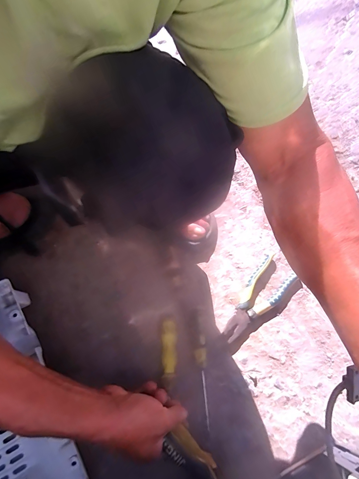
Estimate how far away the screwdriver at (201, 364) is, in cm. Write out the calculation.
Edge pixels: (200, 311), (206, 429)
Physical size parallel to the image plane ≈ 19.9 cm
Apparent size = √((206 - 200)² + (429 - 311)²) = 118 px
Focal length ≈ 270 px
Distance = focal length × physical size / apparent size = 270 × 19.9 / 118 = 45.5 cm
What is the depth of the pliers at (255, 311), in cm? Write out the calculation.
Edge pixels: (292, 274), (229, 344)
Physical size parallel to the image plane ≈ 17.9 cm
Apparent size = √((292 - 229)² + (344 - 274)²) = 94 px
Distance = focal length × physical size / apparent size = 270 × 17.9 / 94 = 51.4 cm
